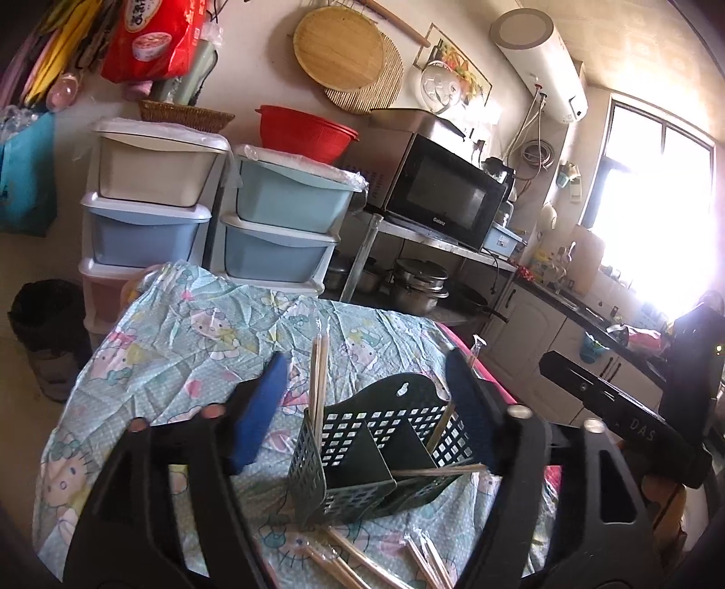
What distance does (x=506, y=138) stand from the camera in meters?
1.469

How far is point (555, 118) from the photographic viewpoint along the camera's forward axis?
53.49 inches

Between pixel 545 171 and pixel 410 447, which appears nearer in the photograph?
pixel 410 447

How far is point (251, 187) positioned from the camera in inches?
22.53

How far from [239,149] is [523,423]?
2.112 ft

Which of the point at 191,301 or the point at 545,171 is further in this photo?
the point at 545,171

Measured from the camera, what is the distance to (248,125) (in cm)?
74.4

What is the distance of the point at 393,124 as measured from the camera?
2.637 feet

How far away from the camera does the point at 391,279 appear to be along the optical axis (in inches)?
46.01

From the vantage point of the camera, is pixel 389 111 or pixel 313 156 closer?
pixel 313 156

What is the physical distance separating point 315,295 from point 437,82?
108.5cm

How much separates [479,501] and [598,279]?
2.002m

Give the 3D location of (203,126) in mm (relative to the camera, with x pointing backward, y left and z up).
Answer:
(-481, 360, 369)

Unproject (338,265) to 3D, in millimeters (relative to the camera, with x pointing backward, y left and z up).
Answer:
(-1099, 90, 94)

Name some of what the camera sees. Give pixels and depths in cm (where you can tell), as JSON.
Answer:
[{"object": "metal rack", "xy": [428, 238], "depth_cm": 87.8}, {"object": "dark green perforated utensil caddy", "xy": [385, 448]}, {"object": "light blue cartoon-print cloth", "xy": [190, 326], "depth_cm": 39.1}]

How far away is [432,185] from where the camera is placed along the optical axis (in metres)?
0.785

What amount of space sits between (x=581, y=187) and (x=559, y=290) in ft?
2.738

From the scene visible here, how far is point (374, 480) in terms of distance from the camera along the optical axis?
0.203 meters
